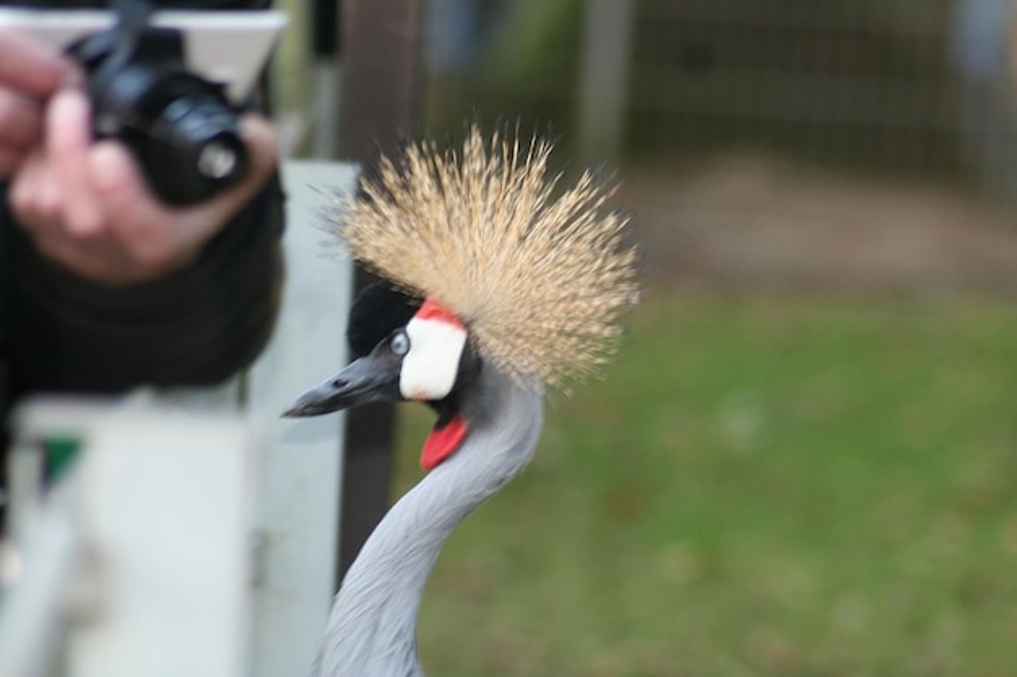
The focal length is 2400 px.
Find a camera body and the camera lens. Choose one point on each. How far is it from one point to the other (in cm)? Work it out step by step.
Camera body: pixel (161, 112), depth ≈ 132.1 cm
Camera lens: pixel (203, 137), depth ≈ 130.0 cm
Offset across the image ≈ 3.0 cm
Depth offset = 132.1 − 130.0 = 2.1 cm
Straight-line distance = √(offset across the image² + depth offset²) = √(3.0² + 2.1²) = 3.7 cm
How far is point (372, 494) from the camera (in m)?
1.431
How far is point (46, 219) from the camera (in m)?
1.339
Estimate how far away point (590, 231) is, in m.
1.175
